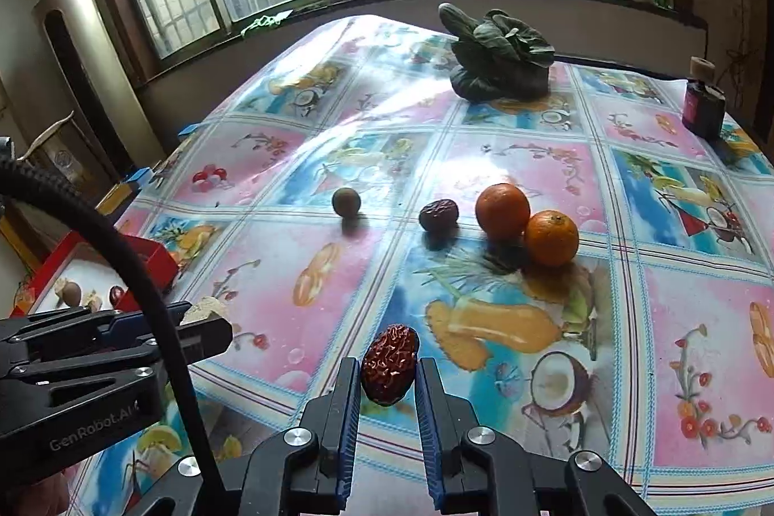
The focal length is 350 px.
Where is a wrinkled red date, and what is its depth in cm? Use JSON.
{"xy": [389, 370], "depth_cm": 11.5}
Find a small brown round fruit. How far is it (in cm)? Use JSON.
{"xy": [345, 202], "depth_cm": 24.7}
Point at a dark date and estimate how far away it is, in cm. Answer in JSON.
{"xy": [439, 214], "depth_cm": 21.7}
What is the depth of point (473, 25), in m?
0.358
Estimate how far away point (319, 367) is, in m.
0.180
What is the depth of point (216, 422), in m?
0.169
